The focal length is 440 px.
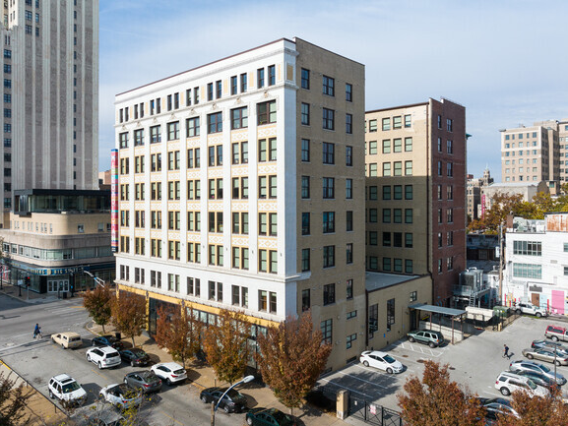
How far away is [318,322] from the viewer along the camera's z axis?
135 feet

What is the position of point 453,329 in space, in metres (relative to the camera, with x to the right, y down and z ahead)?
(19.16, 13.14, 50.28)

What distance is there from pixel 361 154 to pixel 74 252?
58.0 meters

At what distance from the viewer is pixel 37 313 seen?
216 feet

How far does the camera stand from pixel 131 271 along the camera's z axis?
5710cm

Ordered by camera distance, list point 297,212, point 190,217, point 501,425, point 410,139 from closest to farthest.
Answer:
point 501,425 → point 297,212 → point 190,217 → point 410,139

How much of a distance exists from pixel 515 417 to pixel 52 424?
27550mm

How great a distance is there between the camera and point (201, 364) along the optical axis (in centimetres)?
4412

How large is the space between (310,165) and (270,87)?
313 inches

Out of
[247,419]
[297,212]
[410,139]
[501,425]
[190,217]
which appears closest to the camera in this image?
[501,425]

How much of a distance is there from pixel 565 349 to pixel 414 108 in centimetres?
3385

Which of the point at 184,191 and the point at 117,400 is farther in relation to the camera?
the point at 184,191

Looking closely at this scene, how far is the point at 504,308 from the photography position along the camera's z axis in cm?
6196

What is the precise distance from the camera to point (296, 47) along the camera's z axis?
1577 inches

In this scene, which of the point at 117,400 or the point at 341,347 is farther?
the point at 341,347

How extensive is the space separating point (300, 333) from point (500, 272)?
47.0 metres

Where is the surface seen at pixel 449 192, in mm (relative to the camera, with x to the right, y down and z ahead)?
(23781, -2983, 63891)

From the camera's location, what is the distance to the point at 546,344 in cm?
4819

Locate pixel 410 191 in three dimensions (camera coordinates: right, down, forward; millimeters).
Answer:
(17260, -2976, 60881)

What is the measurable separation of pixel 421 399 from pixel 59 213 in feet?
242

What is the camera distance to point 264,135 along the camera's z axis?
40599 mm

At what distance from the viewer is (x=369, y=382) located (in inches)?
1565

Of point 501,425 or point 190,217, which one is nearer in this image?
point 501,425
